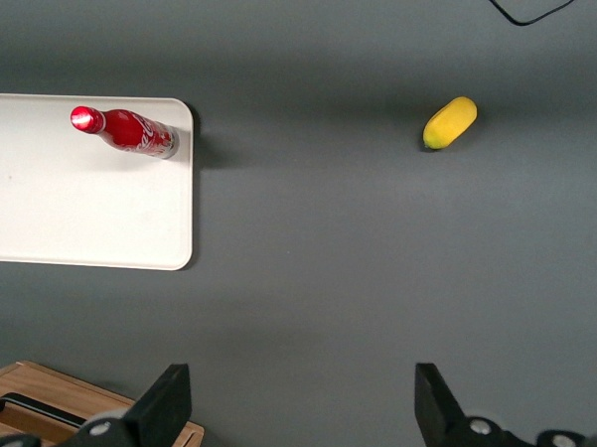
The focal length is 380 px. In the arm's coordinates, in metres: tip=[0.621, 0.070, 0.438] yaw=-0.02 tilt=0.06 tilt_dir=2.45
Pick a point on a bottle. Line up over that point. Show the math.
Bottle: pixel (124, 129)
Spot straight below the gripper: (331, 246)
Error right in the image ≈ -0.242 m
Error up in the image ≈ 0.162 m
Image right, in the arm's axes = (cos(yaw), sin(yaw)) = (cos(-0.02), sin(-0.02)) = (1.000, -0.020)
Image up, in the arm's axes = (-sin(yaw), cos(yaw)) = (0.020, 1.000)
Move = error right × image right + error up × image up = -0.242 × (1.000, -0.020) + 0.162 × (0.020, 1.000) = (-0.239, 0.167) m
Goal = tip + move = (0.621, 0.070) + (-0.239, 0.167) = (0.382, 0.237) m
Length of the move = √((-0.239)² + 0.167²) = 0.292 m
Lined up to begin with (within 0.02 m)? 0.292 ≥ 0.02, so no
